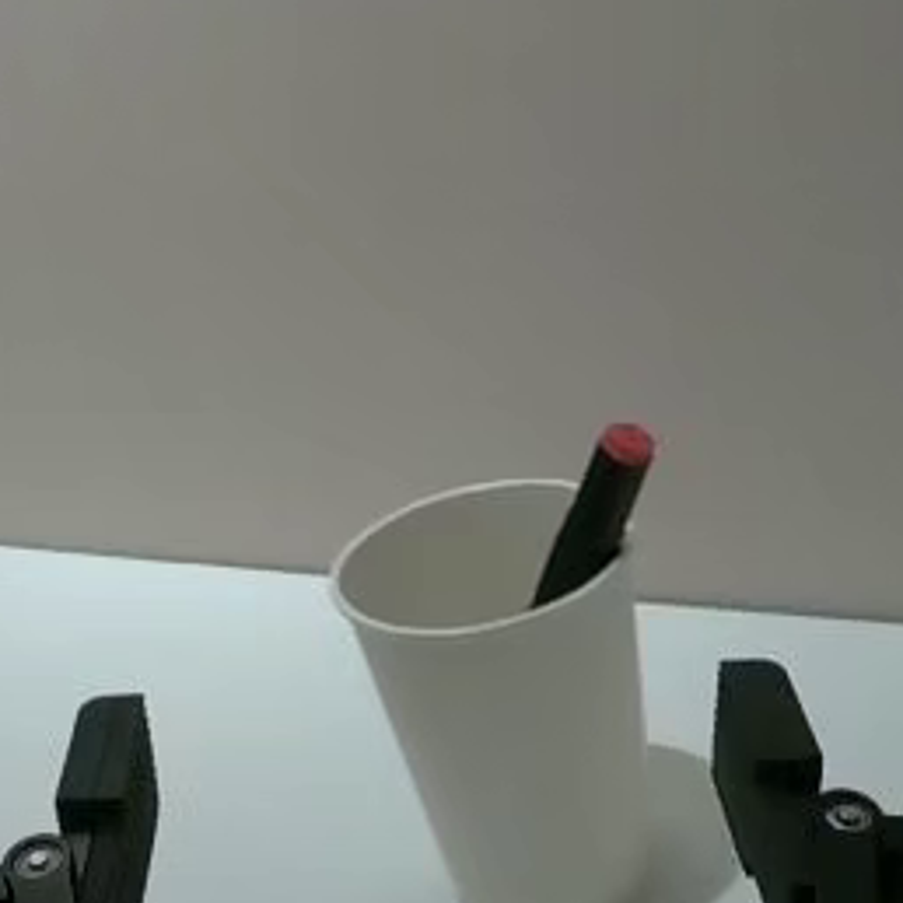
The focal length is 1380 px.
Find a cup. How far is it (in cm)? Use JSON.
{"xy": [516, 698], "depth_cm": 36.2}
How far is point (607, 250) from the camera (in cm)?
51.3
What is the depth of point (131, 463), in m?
0.693
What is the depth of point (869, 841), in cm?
14.0
